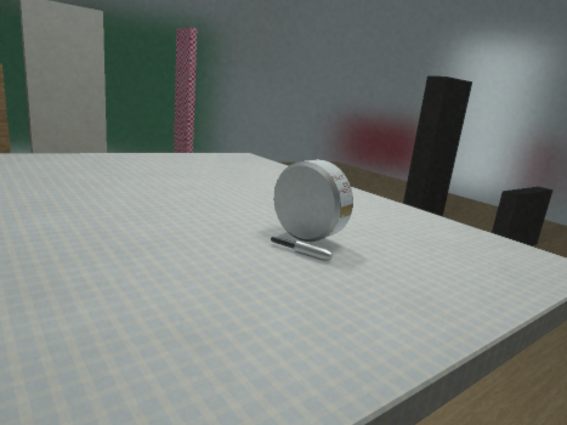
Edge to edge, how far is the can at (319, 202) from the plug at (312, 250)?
20 millimeters
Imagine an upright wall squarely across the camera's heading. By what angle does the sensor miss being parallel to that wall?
16 deg
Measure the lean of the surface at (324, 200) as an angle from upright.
0 deg
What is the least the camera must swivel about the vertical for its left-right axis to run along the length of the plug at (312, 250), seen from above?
31 deg
